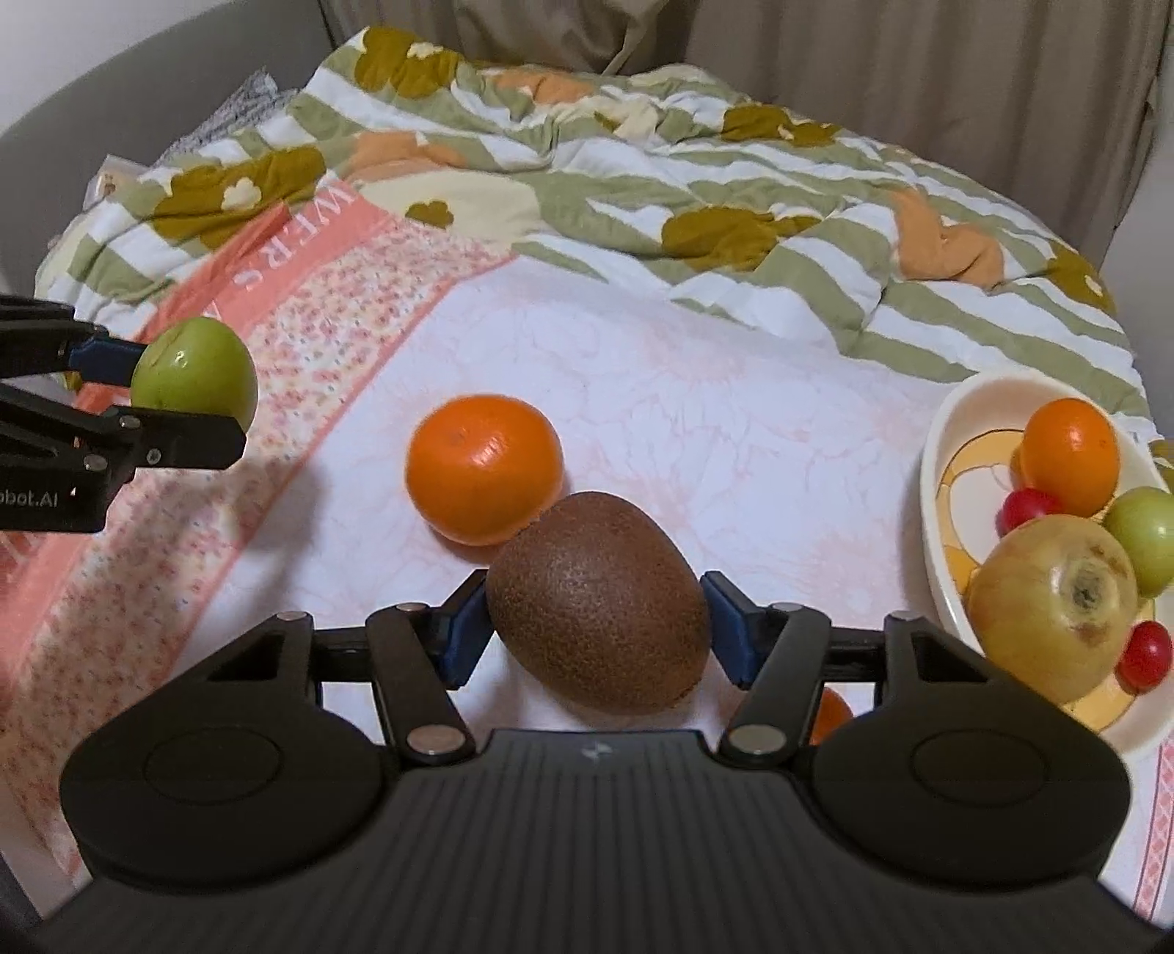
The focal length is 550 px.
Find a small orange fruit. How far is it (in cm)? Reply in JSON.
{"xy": [483, 472], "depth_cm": 18.2}
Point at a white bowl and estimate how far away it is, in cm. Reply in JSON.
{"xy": [992, 402], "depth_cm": 21.8}
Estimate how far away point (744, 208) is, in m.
0.688
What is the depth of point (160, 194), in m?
0.623
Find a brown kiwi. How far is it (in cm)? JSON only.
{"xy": [596, 604], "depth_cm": 11.8}
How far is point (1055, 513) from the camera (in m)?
0.176
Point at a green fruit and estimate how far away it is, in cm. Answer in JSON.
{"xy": [197, 369], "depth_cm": 14.0}
